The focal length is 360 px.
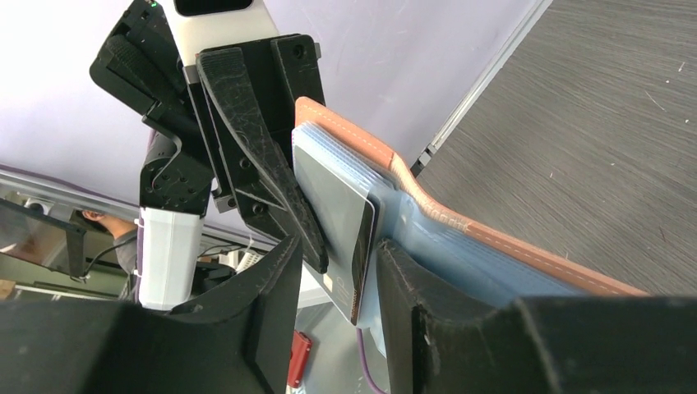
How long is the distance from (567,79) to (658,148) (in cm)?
16.4

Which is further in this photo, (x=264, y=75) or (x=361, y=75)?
(x=361, y=75)

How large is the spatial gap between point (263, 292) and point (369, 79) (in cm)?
62.0

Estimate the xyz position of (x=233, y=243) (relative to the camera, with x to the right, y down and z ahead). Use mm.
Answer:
(-229, 87, 739)

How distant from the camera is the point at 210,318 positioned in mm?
66

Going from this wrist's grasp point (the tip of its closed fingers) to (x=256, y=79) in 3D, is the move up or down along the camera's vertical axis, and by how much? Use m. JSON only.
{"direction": "up", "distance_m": 0.084}

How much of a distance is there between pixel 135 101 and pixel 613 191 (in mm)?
480

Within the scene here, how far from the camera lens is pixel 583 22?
1.626 ft

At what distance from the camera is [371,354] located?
0.630m

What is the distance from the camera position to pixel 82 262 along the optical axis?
2.064ft

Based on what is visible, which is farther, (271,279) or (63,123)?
(63,123)

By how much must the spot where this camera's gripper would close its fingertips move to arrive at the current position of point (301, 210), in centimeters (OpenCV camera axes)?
(-1.7, -1.4, 2.0)

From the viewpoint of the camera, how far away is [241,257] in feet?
2.426

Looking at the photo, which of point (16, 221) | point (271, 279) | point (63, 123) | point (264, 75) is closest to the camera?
point (271, 279)

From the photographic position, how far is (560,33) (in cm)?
52.1

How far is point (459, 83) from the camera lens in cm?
69.8

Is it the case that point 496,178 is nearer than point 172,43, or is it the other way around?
point 172,43

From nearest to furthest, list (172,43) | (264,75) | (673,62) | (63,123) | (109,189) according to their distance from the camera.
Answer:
(264,75)
(172,43)
(673,62)
(63,123)
(109,189)

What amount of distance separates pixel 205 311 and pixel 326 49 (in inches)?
23.73

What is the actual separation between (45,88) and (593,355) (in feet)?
2.334

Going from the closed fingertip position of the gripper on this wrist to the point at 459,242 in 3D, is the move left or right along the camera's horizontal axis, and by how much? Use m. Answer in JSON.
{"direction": "right", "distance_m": 0.039}

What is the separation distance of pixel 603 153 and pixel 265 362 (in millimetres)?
478

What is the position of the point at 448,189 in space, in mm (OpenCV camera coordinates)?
(179, -21, 612)

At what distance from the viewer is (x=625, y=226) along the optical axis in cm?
37.5

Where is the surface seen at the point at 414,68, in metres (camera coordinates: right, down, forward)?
(0.131, -0.248, 0.660)

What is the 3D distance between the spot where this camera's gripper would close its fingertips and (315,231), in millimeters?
21

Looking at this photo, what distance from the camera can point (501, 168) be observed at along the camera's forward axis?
53.2 cm
